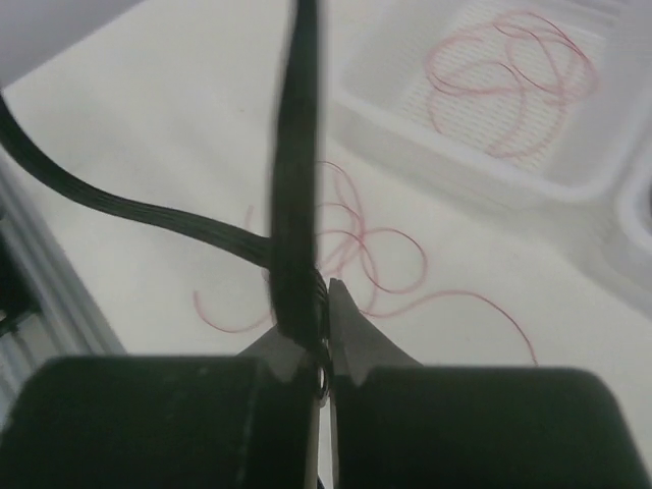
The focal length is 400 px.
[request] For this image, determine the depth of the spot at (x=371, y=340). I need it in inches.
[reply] 3.6 inches
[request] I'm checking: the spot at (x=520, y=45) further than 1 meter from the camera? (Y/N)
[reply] N
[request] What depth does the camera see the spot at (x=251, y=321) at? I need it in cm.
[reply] 40.5 centimeters
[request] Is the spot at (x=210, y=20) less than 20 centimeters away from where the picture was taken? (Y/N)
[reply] N
